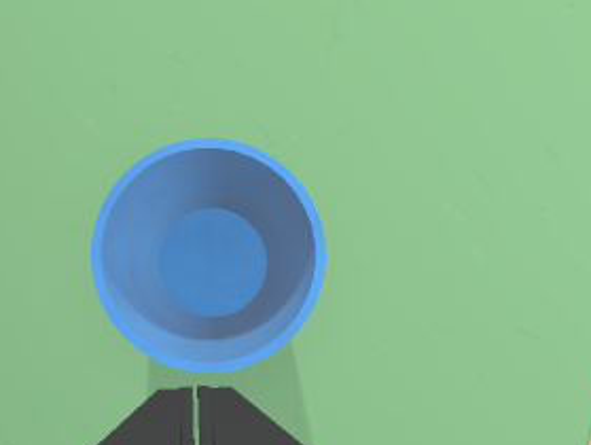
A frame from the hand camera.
Q: Can you tell how far the spot at pixel column 433, row 179 is from the camera?
A: 36.5 cm B: 79.3 cm
A: A
Q: I'd like the distance from the camera to the cup seen at column 208, row 255.
A: 118.1 cm B: 35.2 cm C: 64.5 cm
A: B
Q: camera to the spot at pixel column 54, row 441 distance pls
A: 20.5 cm B: 34.6 cm
A: B
